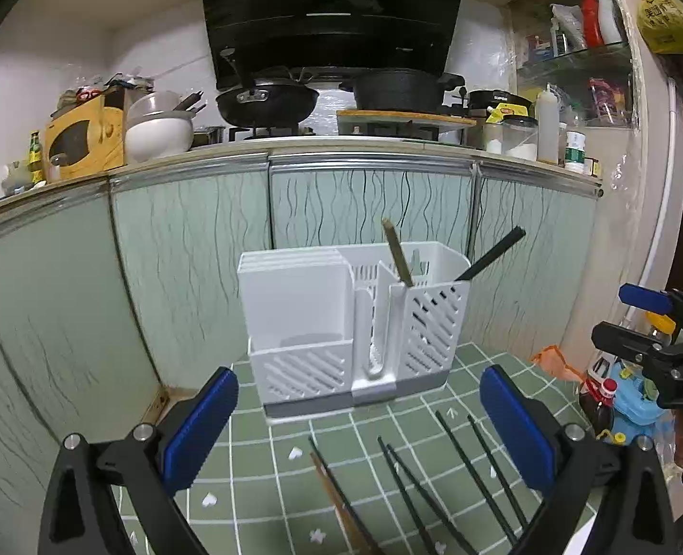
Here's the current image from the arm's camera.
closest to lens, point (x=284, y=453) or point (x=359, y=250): Point (x=284, y=453).
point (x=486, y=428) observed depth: 29.0 cm.
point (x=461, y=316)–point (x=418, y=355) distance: 6.7 cm.
